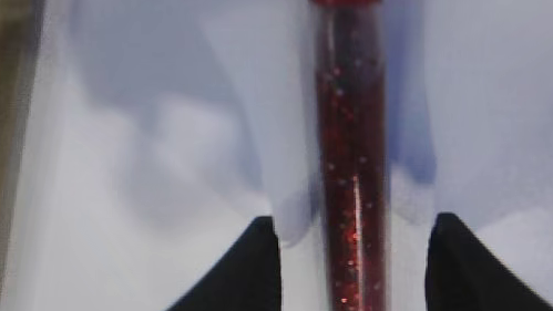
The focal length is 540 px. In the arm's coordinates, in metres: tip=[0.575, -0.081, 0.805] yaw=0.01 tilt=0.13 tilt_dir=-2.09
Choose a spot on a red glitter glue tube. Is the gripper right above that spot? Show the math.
Red glitter glue tube: at (350, 149)
Going straight down, the gripper lands at: (350, 230)
Error right in the image: about 0.000 m
Error up in the image: about 0.023 m
Image right, in the arm's axes = (cos(yaw), sin(yaw)) = (cos(0.01), sin(0.01)) = (1.000, 0.010)
Image up, in the arm's axes = (-sin(yaw), cos(yaw)) = (-0.010, 1.000)
Move = error right * image right + error up * image up = 0.000 * (1.000, 0.010) + 0.023 * (-0.010, 1.000) = (0.000, 0.023) m
Goal = tip + move = (0.575, -0.081) + (0.000, 0.023) = (0.575, -0.058) m
Distance to move = sqrt(0.000^2 + 0.023^2) = 0.023 m
Lined up (within 0.02 m)? 0.023 >= 0.02, so no
